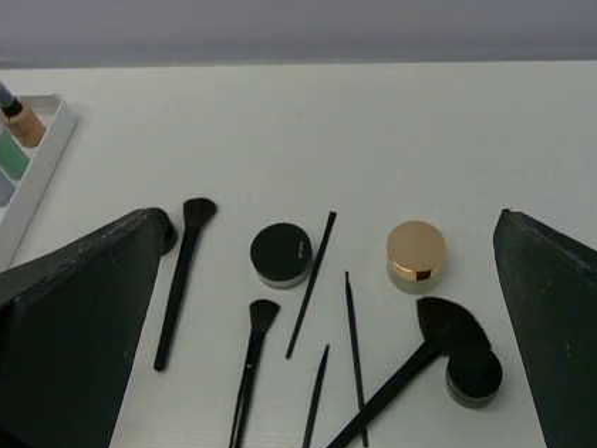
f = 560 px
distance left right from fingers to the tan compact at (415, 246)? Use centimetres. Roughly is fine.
right 8

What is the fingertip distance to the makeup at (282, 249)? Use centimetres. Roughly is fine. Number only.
42

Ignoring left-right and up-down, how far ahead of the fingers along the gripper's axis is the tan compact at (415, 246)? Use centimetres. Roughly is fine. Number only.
19

